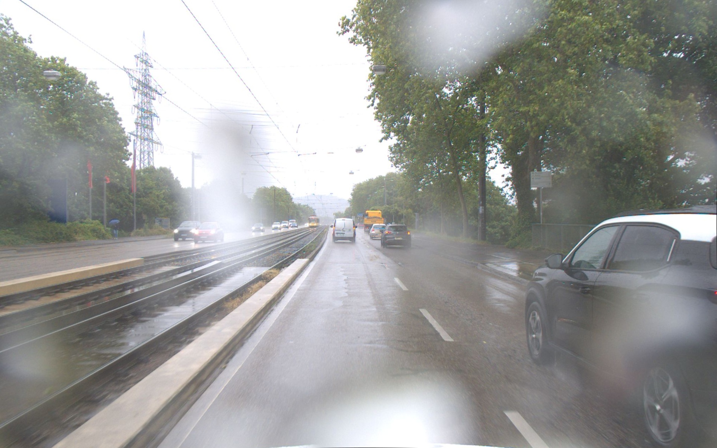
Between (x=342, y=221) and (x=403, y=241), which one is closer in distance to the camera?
(x=403, y=241)

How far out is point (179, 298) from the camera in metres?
13.4

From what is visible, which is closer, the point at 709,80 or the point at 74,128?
the point at 709,80

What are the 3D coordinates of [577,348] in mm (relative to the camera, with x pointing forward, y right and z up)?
(5683, 2004, -1151)

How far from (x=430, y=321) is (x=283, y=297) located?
150 inches

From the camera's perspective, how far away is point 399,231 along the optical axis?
36.0 m

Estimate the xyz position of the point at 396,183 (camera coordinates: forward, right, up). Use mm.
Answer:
(56905, 3027, 3340)

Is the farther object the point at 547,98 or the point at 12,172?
the point at 12,172

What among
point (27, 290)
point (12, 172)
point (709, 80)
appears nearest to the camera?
point (27, 290)

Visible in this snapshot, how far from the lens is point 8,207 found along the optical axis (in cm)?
4083

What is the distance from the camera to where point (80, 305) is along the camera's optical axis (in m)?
12.3

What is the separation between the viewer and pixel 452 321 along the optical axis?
9489 millimetres

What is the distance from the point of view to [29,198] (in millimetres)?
42040

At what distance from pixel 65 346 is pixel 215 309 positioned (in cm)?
335

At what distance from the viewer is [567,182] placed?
27.9m

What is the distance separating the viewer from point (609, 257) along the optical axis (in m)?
5.42

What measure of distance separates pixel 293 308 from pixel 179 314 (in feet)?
7.47

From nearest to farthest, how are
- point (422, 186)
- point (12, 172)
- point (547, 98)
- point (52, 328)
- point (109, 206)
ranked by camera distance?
point (52, 328) → point (547, 98) → point (12, 172) → point (422, 186) → point (109, 206)

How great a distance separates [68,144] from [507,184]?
3024 cm

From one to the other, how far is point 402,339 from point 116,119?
44.5 meters

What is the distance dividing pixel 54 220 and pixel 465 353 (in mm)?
49395

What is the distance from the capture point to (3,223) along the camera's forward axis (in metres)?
42.0

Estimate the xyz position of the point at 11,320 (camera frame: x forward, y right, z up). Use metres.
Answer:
(9.91, -5.80, -1.57)
